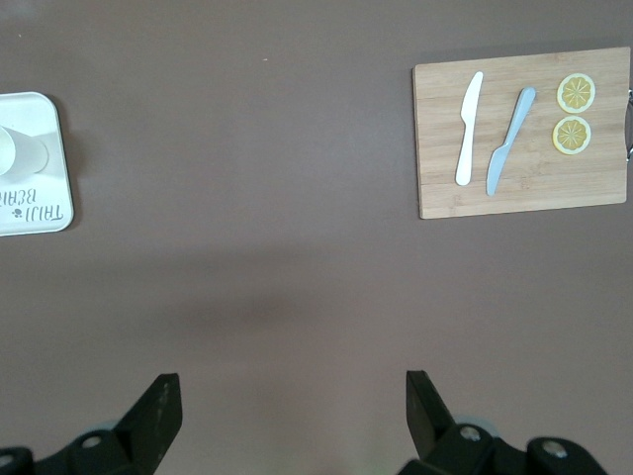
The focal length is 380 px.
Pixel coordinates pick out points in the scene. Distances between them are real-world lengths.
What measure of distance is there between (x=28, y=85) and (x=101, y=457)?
0.712 meters

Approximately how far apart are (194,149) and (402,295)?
1.355ft

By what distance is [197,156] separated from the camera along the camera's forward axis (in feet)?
2.010

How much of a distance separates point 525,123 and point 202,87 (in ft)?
1.662

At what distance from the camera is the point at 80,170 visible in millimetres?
617

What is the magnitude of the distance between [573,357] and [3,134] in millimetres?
973

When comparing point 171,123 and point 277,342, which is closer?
point 171,123

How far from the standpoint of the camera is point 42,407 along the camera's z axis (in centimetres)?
66.9

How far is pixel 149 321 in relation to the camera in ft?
2.125

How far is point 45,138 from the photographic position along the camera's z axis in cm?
60.8

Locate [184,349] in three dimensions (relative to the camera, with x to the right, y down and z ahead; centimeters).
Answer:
(-23.0, 19.0, 65.3)

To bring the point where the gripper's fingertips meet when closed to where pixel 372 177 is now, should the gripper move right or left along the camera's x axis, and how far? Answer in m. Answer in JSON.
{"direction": "right", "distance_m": 0.096}

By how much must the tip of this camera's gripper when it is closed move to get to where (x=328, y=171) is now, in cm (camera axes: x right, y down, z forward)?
(2.7, -16.7, 44.9)

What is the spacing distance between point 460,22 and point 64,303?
0.788m

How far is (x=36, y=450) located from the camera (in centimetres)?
68.0

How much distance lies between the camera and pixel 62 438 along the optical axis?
2.222 feet

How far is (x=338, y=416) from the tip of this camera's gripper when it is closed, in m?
0.564

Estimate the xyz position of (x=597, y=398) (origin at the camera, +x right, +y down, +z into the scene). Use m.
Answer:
(0.484, 0.277, 0.658)

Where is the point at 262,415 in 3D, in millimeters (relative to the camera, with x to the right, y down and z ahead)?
(-99, 308, 668)

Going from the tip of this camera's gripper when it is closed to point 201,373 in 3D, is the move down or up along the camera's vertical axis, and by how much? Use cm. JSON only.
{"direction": "down", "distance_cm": 17.3}

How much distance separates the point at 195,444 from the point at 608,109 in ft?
2.890

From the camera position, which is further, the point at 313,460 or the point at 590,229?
the point at 313,460

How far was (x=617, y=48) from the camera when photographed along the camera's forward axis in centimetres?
57.6

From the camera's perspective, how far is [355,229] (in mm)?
624
